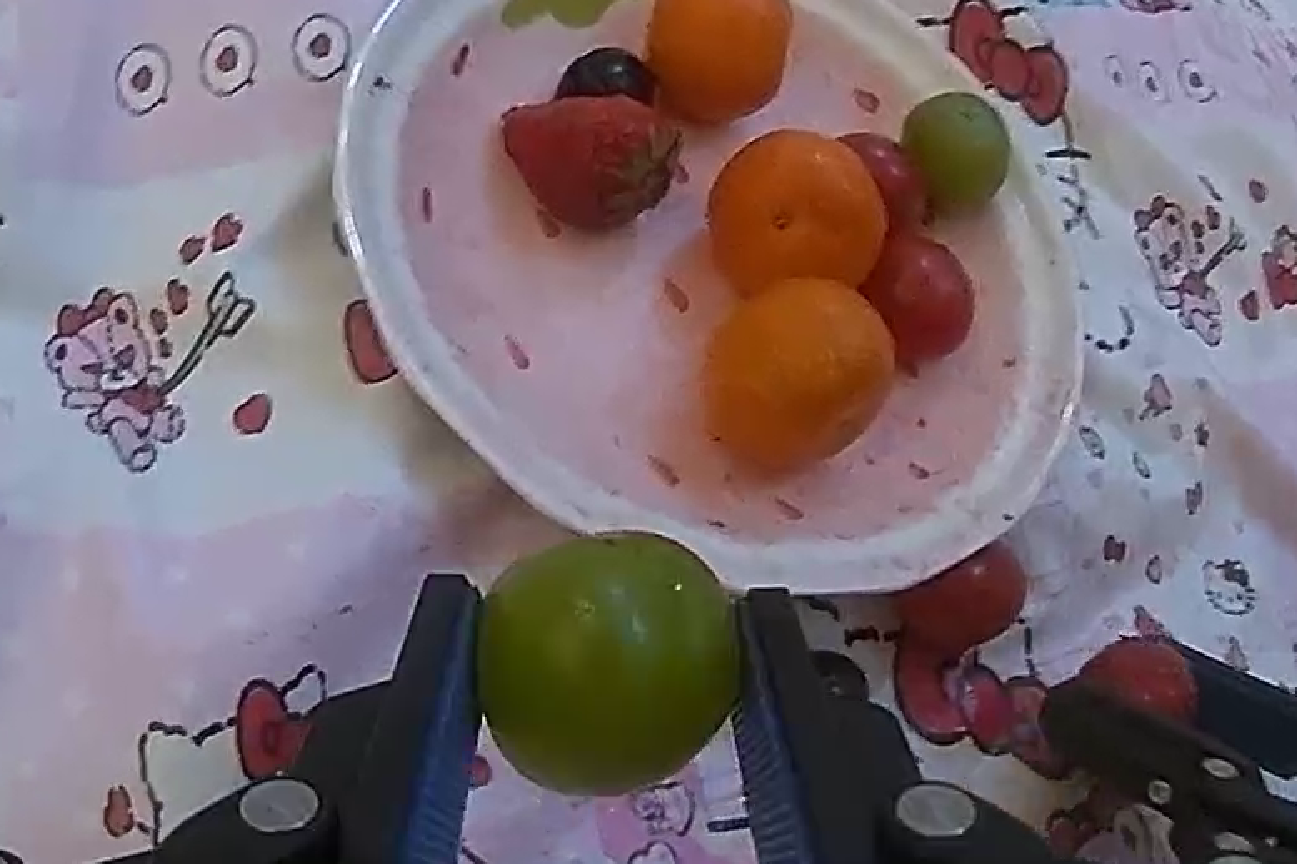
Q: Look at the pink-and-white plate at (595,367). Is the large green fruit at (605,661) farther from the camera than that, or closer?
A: closer
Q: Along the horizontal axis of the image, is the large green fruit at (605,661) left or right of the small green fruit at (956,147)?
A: left
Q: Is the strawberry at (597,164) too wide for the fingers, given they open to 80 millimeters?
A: nope
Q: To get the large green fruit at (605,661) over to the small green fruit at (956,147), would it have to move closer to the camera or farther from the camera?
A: farther
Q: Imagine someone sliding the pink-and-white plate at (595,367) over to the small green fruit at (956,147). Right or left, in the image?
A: right
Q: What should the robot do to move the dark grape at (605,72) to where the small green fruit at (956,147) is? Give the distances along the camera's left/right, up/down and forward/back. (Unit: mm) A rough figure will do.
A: 96 millimeters right; 16 millimeters down; 8 millimeters forward
